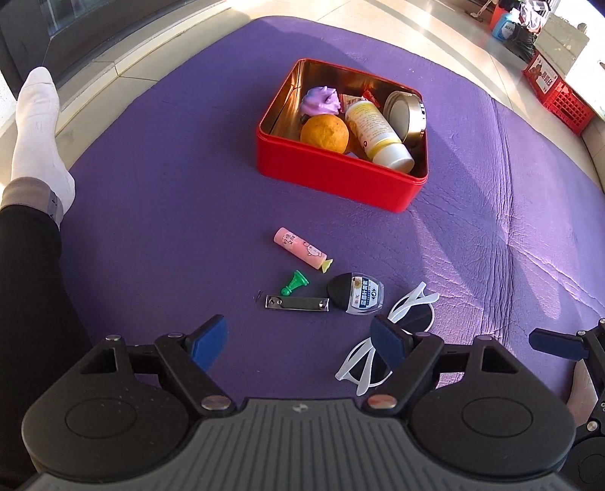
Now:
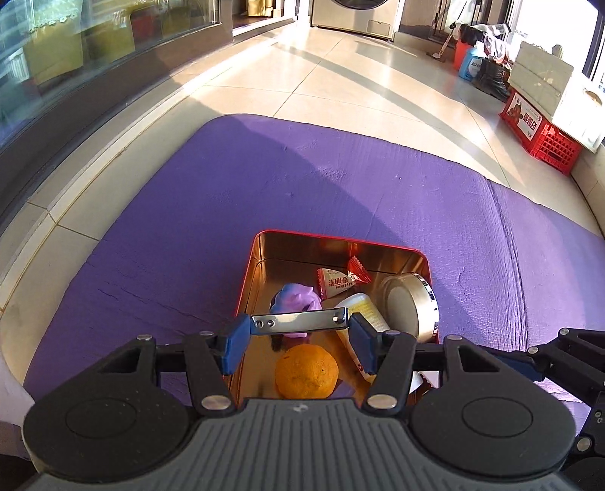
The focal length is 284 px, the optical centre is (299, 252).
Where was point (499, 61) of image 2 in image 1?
[532, 30]
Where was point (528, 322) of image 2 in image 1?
[514, 191]
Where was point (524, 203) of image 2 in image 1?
[523, 124]
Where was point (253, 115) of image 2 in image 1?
[297, 18]
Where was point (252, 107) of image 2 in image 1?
[296, 15]
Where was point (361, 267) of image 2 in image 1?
[373, 98]
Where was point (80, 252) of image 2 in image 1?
[142, 88]
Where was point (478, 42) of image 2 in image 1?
[514, 9]
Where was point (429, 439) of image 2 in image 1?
on the gripper
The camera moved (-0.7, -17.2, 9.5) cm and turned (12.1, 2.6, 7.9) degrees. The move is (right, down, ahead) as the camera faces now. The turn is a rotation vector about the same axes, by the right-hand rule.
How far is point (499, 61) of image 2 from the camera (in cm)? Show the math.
In image 1: (532, 30)
Lens distortion: too large to triangulate
Depth by eye ≈ 99.7 cm
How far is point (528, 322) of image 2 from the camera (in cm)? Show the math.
In image 1: (514, 191)
Lens distortion: too large to triangulate
Depth by eye ≈ 30.4 cm
